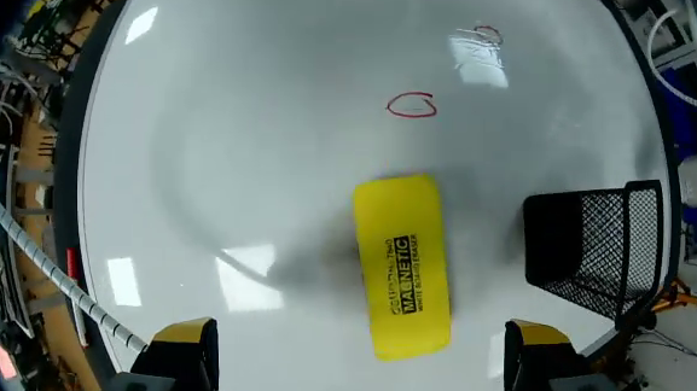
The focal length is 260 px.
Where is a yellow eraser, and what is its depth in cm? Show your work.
Location: (399, 226)
Edge pixels: (362, 273), (445, 262)
Apparent size = √((445 - 362)² + (273 - 262)²) = 84 px
True size ≈ 4.8 cm
Depth = focal length × true size / apparent size = 260 × 4.8 / 84 = 14.9 cm
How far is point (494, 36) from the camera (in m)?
0.17
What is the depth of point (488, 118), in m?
0.17
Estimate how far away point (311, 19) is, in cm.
16.1
